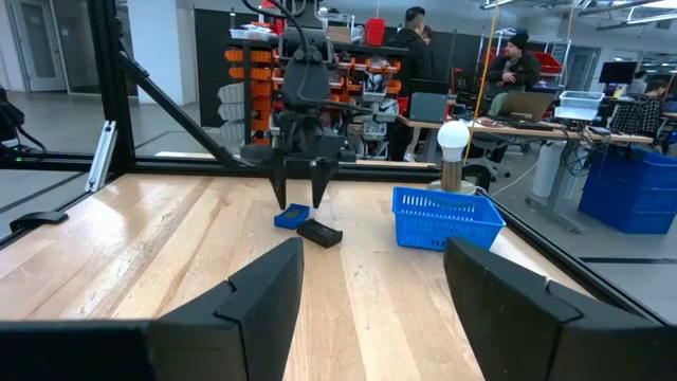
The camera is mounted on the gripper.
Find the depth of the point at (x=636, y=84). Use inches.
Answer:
Approx. 138.5 inches.
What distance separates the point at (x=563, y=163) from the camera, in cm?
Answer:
Approx. 280.2 centimetres.
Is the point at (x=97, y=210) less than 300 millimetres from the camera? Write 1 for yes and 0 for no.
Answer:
0
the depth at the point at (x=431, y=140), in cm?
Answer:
Approx. 247.9 centimetres.
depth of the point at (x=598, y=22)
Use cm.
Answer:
Approx. 422.1 centimetres.
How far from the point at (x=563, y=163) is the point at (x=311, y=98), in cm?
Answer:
Approx. 302.6 centimetres.
